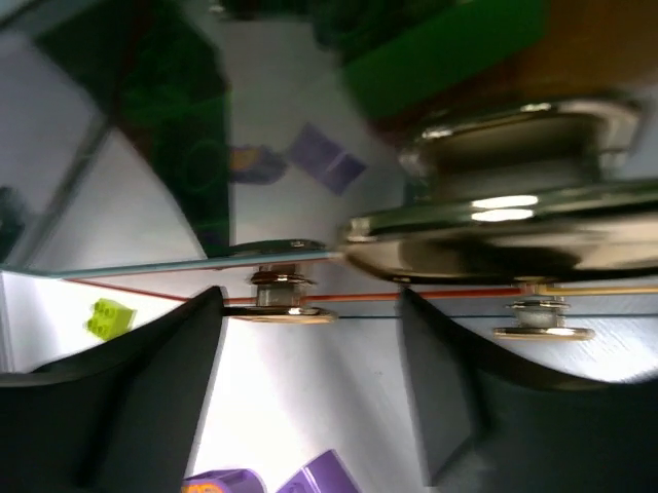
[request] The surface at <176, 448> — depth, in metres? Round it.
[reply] 0.10 m
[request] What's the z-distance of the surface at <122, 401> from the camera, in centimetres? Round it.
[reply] 7 cm
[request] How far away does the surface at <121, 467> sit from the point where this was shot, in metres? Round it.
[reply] 0.08 m
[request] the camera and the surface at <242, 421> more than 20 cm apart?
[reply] yes
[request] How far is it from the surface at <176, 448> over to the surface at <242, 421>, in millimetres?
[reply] 194 mm
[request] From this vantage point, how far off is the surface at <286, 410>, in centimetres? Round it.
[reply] 27 cm
